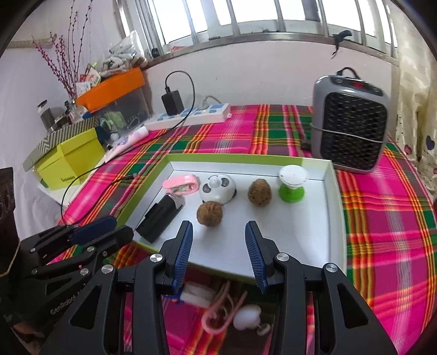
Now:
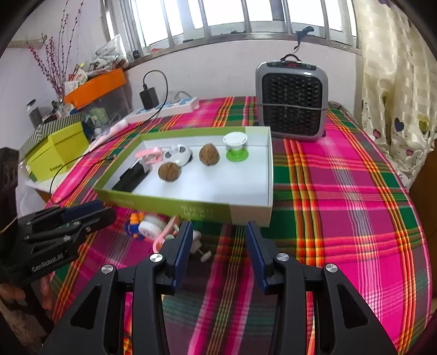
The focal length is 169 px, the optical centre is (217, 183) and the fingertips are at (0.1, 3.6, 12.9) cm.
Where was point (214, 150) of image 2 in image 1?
[268, 190]
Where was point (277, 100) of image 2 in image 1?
[340, 127]
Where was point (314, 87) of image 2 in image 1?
[381, 117]
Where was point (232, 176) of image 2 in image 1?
[289, 223]
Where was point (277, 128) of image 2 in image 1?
[335, 159]
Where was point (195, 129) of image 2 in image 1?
[237, 153]
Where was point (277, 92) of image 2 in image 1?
[341, 117]
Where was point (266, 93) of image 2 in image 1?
[328, 117]
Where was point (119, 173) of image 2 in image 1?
[143, 207]
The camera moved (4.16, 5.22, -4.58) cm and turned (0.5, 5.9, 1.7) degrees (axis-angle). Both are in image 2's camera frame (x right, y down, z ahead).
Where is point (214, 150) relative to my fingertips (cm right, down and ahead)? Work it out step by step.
In image 1: (268, 190)
Lens distortion: small
With the camera's turn undone = (268, 190) rotated by (-0.5, -5.9, -1.7) degrees = (250, 190)
Shift in y = 190 − 150 = 40 px
Pixels from centre = 190 − 183 = 7 px
Depth = (focal length × move down − pixels from centre × move ahead) / shift = (169 × 5.22 − 7 × (-4.58)) / 40 = (882.18 − (-32.06)) / 40 = 914.24 / 40 = 22.9 cm
Right of the camera = (x − centre x) × depth / focal length = (214 − 217) × 22.9 / 169 = -0.4 cm
Down from the camera = (y − centre y) × depth / focal length = (150 − 183) × 22.9 / 169 = -4.5 cm
From the fingertips = (right, down, depth) − fingertips = (-0.4, -4.5, 22.9) − (0.1, 3.6, 12.9) = (-0.5, -8.1, 10.0) cm
Is that point where the fingertips would close? no
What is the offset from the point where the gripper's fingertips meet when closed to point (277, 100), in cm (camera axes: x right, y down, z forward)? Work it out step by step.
In image 1: (340, 127)
Lens distortion: too large to triangulate
Depth by eye ≈ 22.1 cm
Right of the camera ≈ 9.0 cm
Down from the camera ≈ -12.5 cm
From the fingertips = (right, down, depth) − fingertips = (9.0, -12.5, 22.1) − (0.1, 3.6, 12.9) = (8.9, -16.1, 9.2) cm
Is that point where the fingertips would close? no
